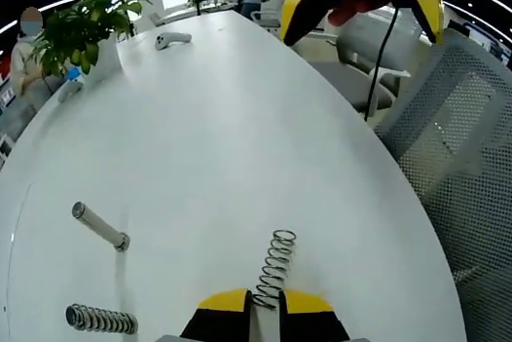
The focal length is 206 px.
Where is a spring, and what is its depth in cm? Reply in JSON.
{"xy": [275, 265], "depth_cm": 13.3}
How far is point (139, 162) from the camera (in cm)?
18.9
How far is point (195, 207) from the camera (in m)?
0.158
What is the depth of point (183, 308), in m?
0.115
